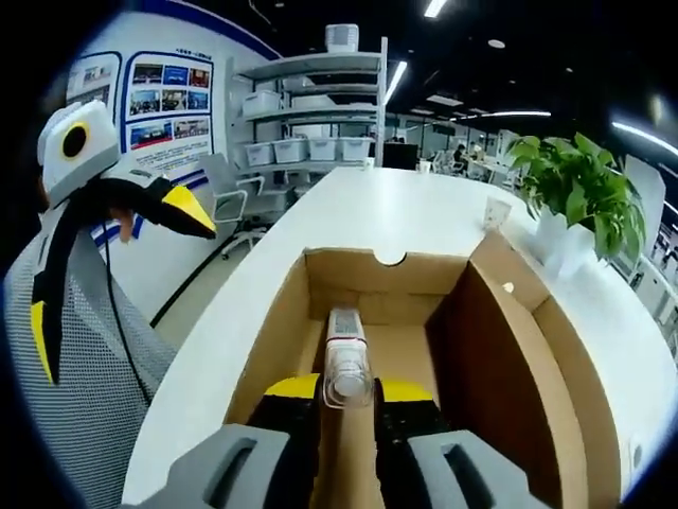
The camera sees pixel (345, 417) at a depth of 151 millimetres.
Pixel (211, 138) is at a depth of 1424 millimetres.
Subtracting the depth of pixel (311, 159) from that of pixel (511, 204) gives -1181 millimetres.
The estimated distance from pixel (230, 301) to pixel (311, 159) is 2115 millimetres.
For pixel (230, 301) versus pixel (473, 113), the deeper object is pixel (473, 113).
